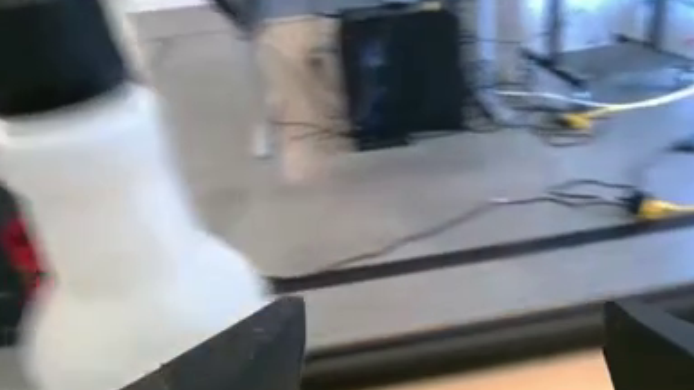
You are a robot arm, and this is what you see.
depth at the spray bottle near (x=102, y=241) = 0.14 m.
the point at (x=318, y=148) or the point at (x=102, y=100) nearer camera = The point at (x=102, y=100).
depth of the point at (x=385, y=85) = 2.27 m.
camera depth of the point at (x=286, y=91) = 2.71 m.
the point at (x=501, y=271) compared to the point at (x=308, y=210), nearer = The point at (x=501, y=271).
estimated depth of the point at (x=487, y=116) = 2.46 m.
